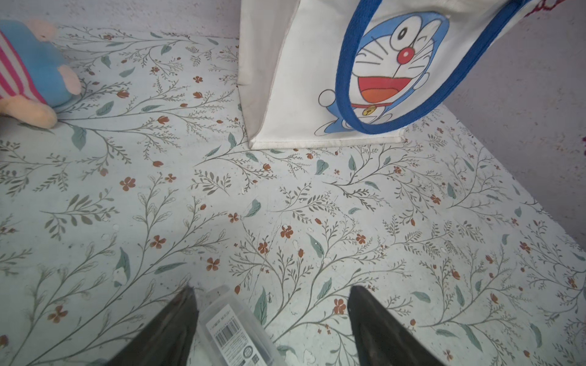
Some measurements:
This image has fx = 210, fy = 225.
### How far does the hand need to go straight ahead to be even with the blue strap handle located at x=342, y=89 (m)?
0.181 m.

### Please tell me how far I should go up or down in the tool frame to center on the paper barcode label located at x=239, y=351. Report lengths in m.
Down by 0.113 m.

### Does reaching the blue strap handle located at x=342, y=89 mean moving the hand left or right?
Right.

### need to line up on the bag located at x=349, y=67, how much each way
Report lengths in m.
Right by 0.070 m / up by 0.090 m.

### Say whether the arm needs to shift left or right to align with the paper barcode label located at x=239, y=351.
Left.

### Is the gripper going to be short of the bag located at x=349, y=67 even after moving 0.2 m in the direction it points?
No.

### How much more forward travel do the fingers need to be level with the paper barcode label located at x=239, y=351 (m)?
0.033 m.

### What's the tool-frame vertical offset between the gripper's line and the blue strap handle located at x=342, y=89 (m)?
Up by 0.070 m.

